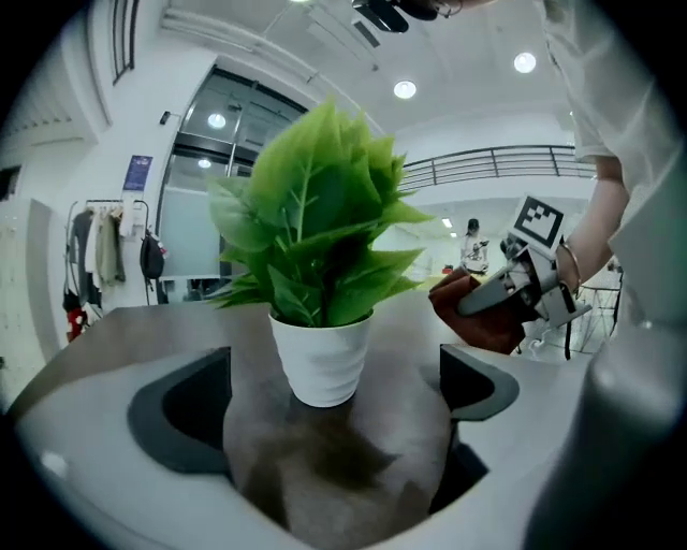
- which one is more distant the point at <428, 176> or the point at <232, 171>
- the point at <428, 176>
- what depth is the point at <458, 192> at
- 2.98 m
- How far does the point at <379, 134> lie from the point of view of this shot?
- 3.74 m
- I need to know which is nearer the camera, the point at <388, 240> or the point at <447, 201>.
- the point at <447, 201>
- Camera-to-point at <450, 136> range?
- 2.94 m
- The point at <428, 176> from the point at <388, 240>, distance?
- 2.11 m
